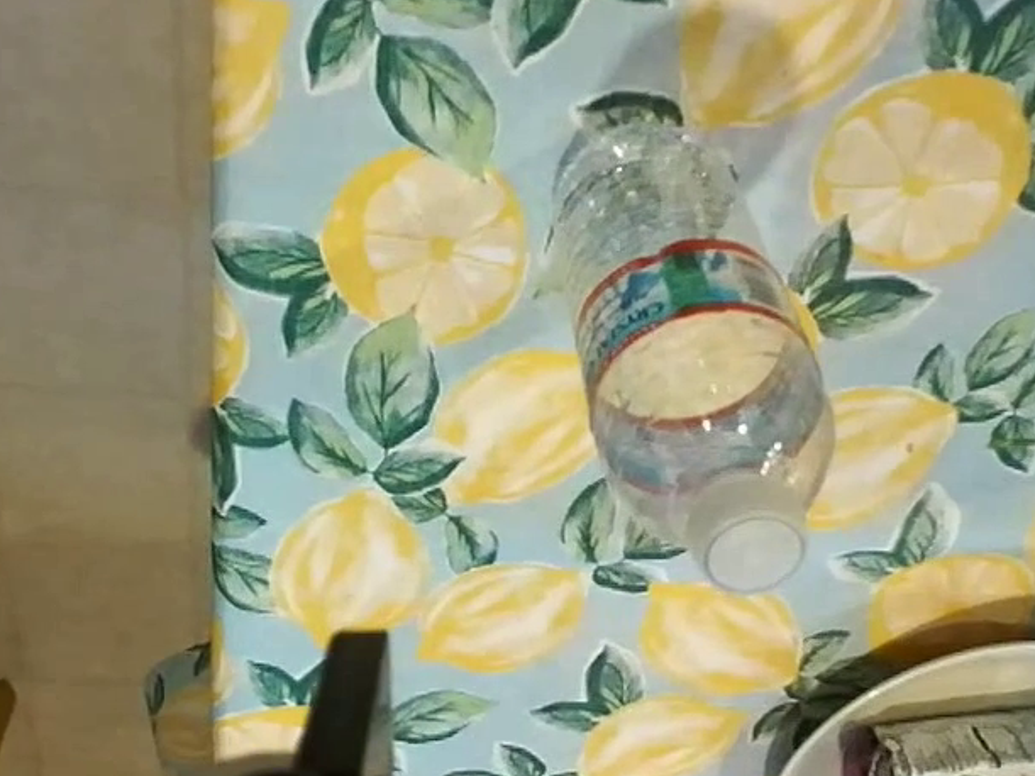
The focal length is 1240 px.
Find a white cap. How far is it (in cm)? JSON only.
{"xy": [741, 524], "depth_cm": 29.1}
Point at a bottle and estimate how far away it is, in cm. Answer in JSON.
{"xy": [712, 422], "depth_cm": 30.5}
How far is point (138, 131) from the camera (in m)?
1.188
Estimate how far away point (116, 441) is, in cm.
141.0
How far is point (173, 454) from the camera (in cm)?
142.8
